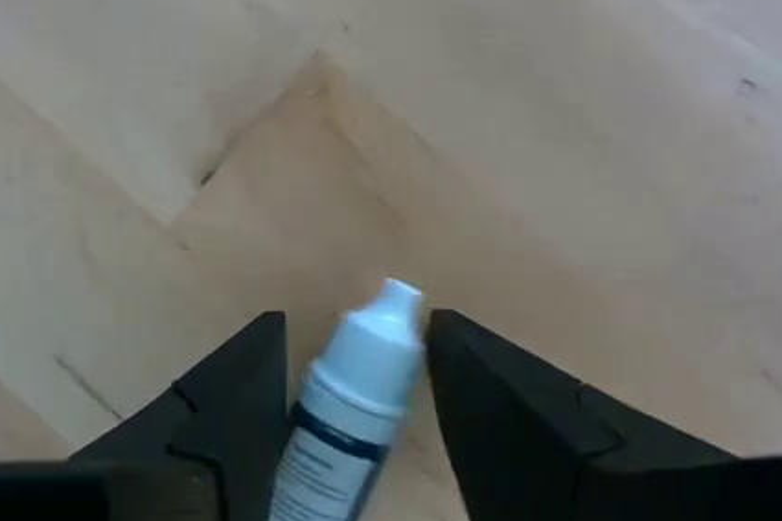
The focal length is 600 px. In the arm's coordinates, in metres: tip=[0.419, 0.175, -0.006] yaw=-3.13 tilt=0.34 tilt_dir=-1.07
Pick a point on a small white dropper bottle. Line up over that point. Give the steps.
Small white dropper bottle: pixel (346, 428)
Spot straight below the gripper: (374, 344)
Offset right in the picture ≈ -0.003 m
Offset up in the picture ≈ -0.012 m
Picture right, in the arm's axes = (cos(yaw), sin(yaw)) = (cos(-3.13), sin(-3.13)) = (-1.000, -0.012)
Picture up, in the arm's axes = (-sin(yaw), cos(yaw)) = (0.012, -1.000)
Move = offset right * picture right + offset up * picture up = -0.003 * (-1.000, -0.012) + (-0.012) * (0.012, -1.000) = (0.003, 0.012) m
New position = tip + move = (0.419, 0.175) + (0.003, 0.012) = (0.422, 0.187) m
Length of the move = sqrt(0.003^2 + 0.012^2) = 0.012 m
Already lined up (within 0.02 m)? 0.012 < 0.02, so yes
